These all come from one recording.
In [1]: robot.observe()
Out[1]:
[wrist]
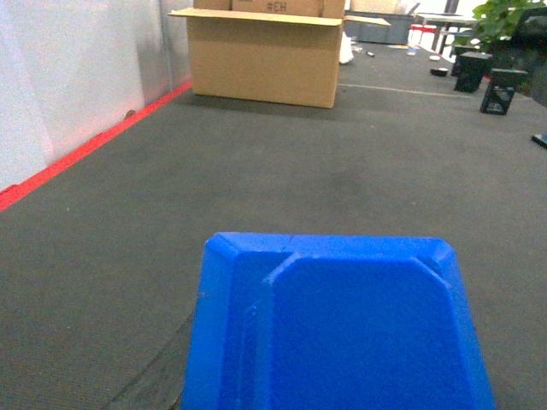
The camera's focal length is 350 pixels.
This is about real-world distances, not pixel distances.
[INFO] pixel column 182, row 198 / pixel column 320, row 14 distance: 0.709 m
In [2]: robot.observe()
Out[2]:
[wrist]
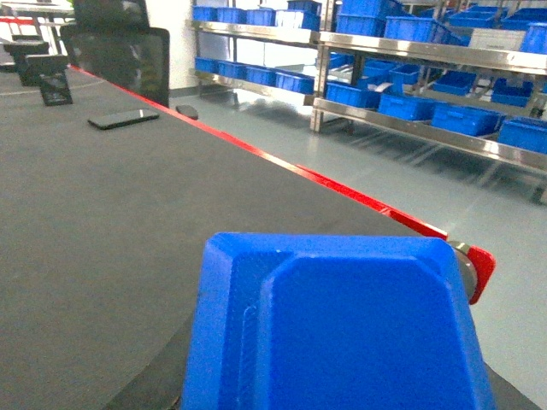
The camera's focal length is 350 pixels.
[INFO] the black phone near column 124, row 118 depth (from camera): 0.900 m
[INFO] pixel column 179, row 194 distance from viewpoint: 0.583 m
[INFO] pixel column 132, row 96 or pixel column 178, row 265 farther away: pixel column 132, row 96
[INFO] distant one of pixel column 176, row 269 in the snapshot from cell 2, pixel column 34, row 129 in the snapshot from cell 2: pixel column 34, row 129 in the snapshot from cell 2
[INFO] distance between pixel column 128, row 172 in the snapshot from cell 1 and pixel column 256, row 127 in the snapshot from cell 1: 0.365 m
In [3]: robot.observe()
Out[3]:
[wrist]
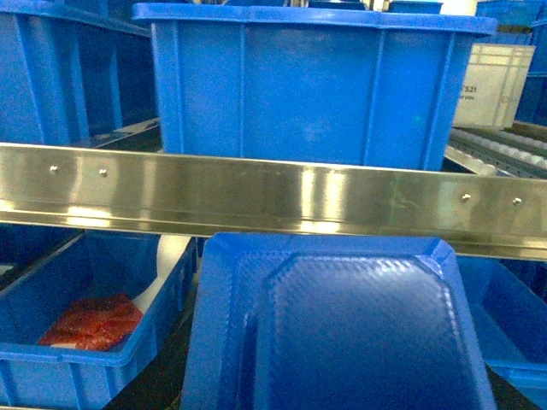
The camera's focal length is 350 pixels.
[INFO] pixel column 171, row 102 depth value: 0.355 m
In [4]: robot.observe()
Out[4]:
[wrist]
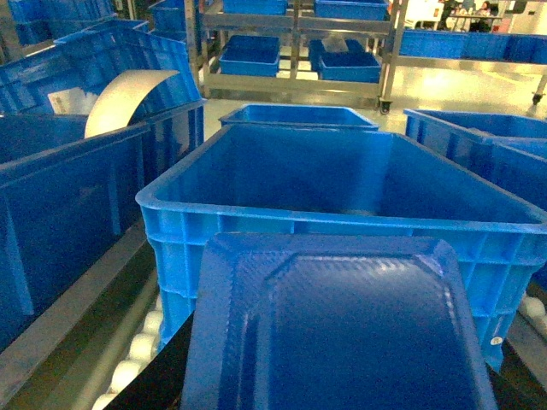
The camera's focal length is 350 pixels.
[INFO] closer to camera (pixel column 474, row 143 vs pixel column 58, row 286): pixel column 58, row 286
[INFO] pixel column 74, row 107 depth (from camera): 0.648 m
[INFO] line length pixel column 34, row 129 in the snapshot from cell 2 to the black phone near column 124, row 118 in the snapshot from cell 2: 0.204 m
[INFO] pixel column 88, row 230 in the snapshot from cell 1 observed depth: 0.501 m
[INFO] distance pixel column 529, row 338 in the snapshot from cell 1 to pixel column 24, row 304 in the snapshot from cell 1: 0.557 m
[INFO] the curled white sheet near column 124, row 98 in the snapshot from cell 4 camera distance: 0.562 m
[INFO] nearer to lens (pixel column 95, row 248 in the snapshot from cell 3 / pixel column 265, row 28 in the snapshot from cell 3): pixel column 265, row 28 in the snapshot from cell 3
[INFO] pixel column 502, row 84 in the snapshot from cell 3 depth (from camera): 0.966 m
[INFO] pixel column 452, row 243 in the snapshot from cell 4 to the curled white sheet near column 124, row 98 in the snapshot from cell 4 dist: 0.536 m
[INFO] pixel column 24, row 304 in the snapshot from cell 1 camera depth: 0.381 m
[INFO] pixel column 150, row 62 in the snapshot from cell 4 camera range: 0.703 m
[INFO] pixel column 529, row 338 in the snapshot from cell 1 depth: 0.374 m
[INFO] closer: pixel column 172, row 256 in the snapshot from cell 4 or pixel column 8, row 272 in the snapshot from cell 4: pixel column 172, row 256 in the snapshot from cell 4
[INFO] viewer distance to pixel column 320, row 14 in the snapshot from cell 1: 0.959 m
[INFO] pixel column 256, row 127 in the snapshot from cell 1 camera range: 0.902 m
